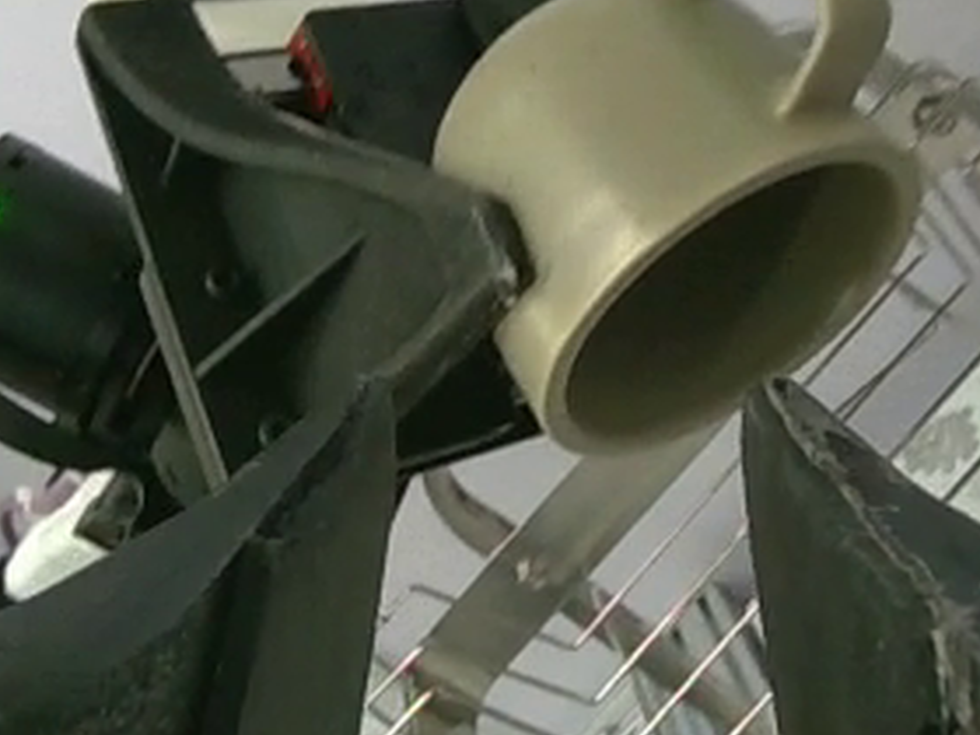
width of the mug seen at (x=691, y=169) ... 6.4 centimeters
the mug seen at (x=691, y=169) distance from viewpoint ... 17.7 centimeters
